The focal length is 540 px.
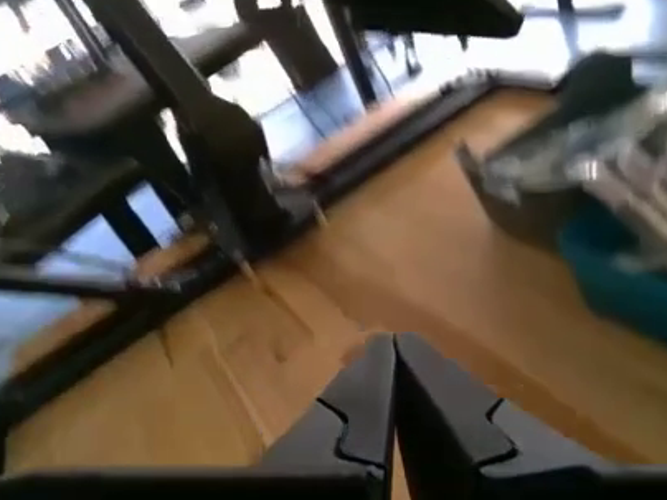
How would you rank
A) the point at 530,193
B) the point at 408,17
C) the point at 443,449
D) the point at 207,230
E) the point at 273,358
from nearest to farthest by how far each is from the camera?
1. the point at 443,449
2. the point at 408,17
3. the point at 530,193
4. the point at 273,358
5. the point at 207,230

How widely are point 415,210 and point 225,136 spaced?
0.218m

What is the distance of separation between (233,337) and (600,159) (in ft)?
1.212

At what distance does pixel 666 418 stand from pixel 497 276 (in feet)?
0.577

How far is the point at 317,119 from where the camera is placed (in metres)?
3.383

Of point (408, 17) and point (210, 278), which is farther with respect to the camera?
point (210, 278)

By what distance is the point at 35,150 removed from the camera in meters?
1.176

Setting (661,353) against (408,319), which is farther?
(408,319)

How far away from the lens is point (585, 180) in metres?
0.370

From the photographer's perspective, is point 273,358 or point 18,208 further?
point 18,208

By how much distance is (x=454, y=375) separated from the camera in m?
0.082

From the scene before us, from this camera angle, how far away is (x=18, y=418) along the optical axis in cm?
57.9

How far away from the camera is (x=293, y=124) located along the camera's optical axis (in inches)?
138.01

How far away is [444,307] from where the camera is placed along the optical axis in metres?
0.452

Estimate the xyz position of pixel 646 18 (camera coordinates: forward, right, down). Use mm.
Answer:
(2573, 1529, -1129)

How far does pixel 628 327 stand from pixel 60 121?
3.372 ft

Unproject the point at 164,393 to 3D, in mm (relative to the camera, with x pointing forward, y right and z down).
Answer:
(521, -164, 140)

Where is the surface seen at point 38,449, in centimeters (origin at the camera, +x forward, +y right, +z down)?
(53.8, -29.5, 20.1)

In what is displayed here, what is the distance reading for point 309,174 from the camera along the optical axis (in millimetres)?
730

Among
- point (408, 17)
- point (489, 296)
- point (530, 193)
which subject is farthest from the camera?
point (489, 296)

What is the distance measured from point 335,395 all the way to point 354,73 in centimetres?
292.7

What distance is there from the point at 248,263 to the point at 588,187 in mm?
386

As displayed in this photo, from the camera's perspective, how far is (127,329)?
61.6 centimetres
